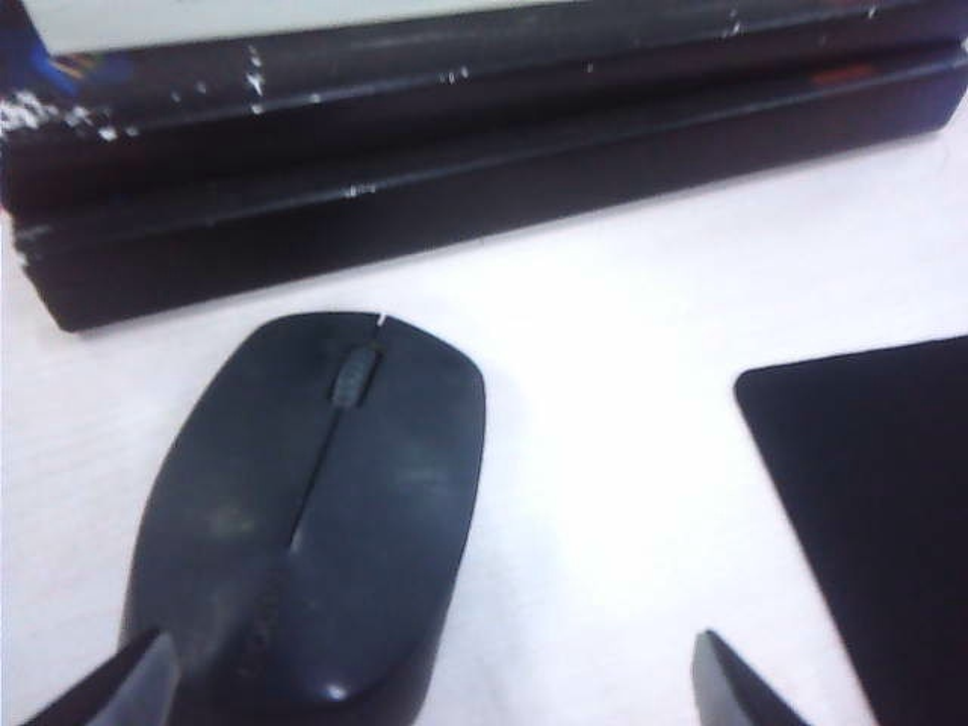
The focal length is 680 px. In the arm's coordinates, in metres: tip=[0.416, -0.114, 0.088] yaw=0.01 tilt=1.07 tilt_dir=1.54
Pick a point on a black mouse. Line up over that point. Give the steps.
Black mouse: at (310, 507)
Spot straight below the gripper: (427, 673)
Offset right in the picture ≈ -0.023 m
Offset up in the picture ≈ 0.025 m
Picture right, in the arm's axes = (cos(yaw), sin(yaw)) = (cos(0.01), sin(0.01)) = (1.000, 0.010)
Picture up, in the arm's axes = (-sin(yaw), cos(yaw)) = (-0.010, 1.000)
Move = offset right · picture right + offset up · picture up = -0.023 · (1.000, 0.010) + 0.025 · (-0.010, 1.000) = (-0.023, 0.025) m
New position = tip + move = (0.416, -0.114) + (-0.023, 0.025) = (0.393, -0.089) m
Length of the move = √((-0.023)² + 0.025²) = 0.034 m
Lined up to begin with (within 0.02 m)? 0.034 ≥ 0.02, so no
